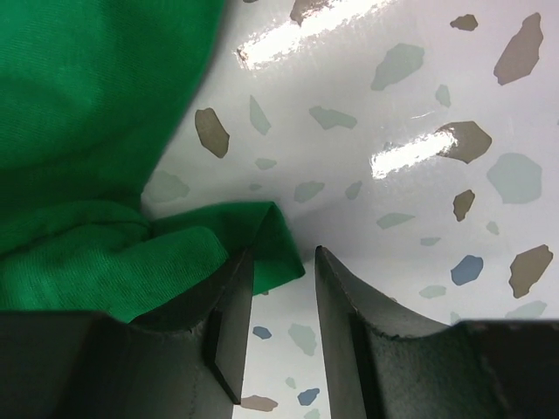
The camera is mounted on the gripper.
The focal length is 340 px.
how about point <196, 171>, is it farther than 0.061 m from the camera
yes
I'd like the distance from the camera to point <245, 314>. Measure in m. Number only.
0.118
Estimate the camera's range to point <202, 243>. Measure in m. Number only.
0.121
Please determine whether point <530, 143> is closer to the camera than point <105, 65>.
no
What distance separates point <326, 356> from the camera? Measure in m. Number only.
0.110
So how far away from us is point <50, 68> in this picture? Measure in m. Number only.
0.092
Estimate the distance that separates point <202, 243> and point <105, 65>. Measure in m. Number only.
0.063
